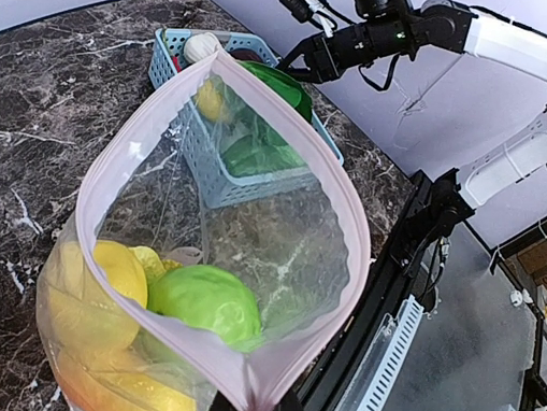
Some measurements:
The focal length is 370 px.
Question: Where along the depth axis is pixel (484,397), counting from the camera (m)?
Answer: about 0.558m

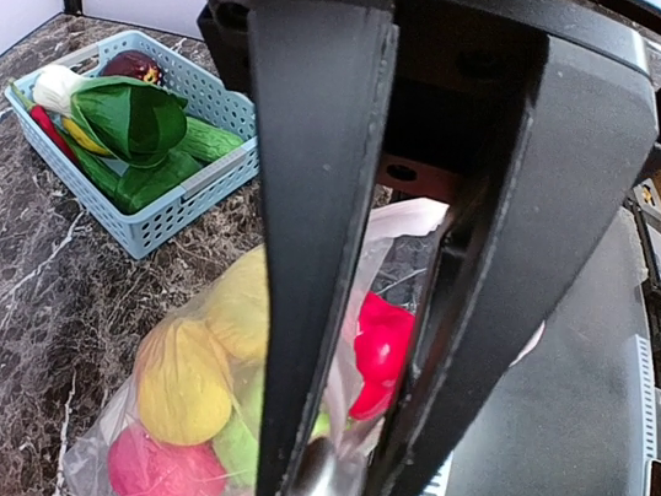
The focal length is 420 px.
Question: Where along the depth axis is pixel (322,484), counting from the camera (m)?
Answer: about 0.071m

